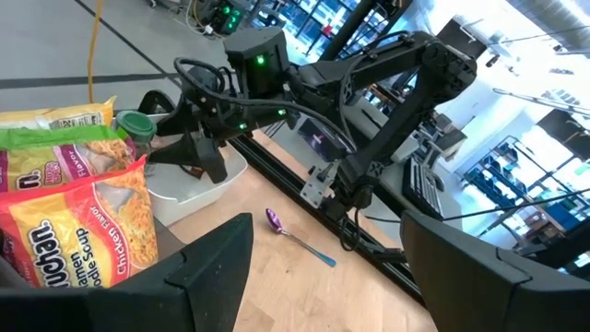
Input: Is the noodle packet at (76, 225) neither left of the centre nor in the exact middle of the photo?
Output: no
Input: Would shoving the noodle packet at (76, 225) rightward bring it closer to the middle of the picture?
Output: yes
